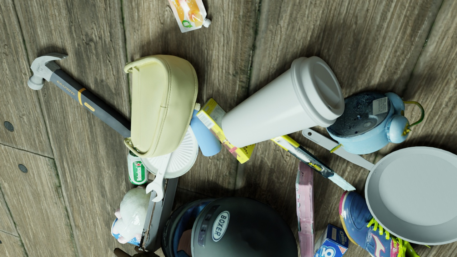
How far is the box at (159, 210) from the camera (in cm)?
84.0
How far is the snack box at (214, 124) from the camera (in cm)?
71.9
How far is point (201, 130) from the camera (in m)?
0.719
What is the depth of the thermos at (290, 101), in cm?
62.8
